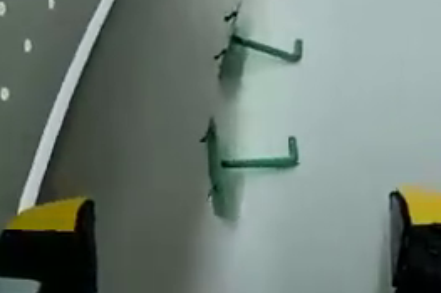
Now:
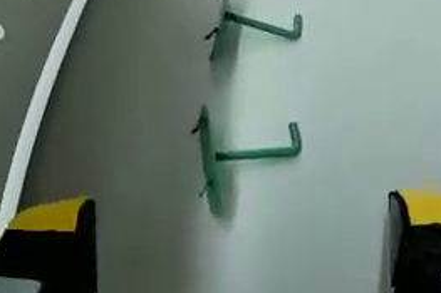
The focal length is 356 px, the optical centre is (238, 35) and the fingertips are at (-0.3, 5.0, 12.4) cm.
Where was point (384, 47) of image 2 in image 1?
[380, 69]
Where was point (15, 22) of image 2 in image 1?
[42, 37]
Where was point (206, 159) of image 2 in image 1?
[212, 166]
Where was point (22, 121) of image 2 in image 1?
[42, 128]
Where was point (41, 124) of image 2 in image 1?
[59, 132]
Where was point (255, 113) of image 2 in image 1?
[259, 126]
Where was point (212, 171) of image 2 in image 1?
[217, 177]
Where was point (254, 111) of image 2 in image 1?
[257, 124]
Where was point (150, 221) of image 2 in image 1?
[158, 222]
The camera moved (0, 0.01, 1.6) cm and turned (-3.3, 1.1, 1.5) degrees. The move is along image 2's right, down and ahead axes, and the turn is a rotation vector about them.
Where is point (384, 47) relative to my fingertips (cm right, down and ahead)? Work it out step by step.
In image 1: (380, 69)
Lens distortion: significant, but it mostly cancels in the depth
With the camera's turn undone = (380, 69) rotated by (3.3, -1.1, -1.5) degrees = (372, 45)
Disparity in x = 372 - 384 = -12 px
Pixels from centre = 372 - 238 = 134 px
Depth = (focal length · move right - pixels from centre · move ahead) / disparity = (356 · 0 - 134 · 1.6) / (-12) = (0 - 214.4) / (-12) = -214.4 / (-12) = 17.9 cm
Right of the camera ≈ 7.8 cm
Down from the camera ≈ 0.7 cm
Offset = (right, down, depth) - fingertips = (7.8, 0.7, 17.9) - (-0.3, 5.0, 12.4) = (8.1, -4.3, 5.5) cm
Between the fingers? no
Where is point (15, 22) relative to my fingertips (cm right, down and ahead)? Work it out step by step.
In image 1: (42, 37)
Lens distortion: too large to triangulate
Depth by eye ≈ 13.5 cm
Right of the camera ≈ -9.9 cm
Down from the camera ≈ -0.6 cm
Offset = (right, down, depth) - fingertips = (-9.9, -0.6, 13.5) - (-0.3, 5.0, 12.4) = (-9.6, -5.6, 1.1) cm
Between the fingers? no
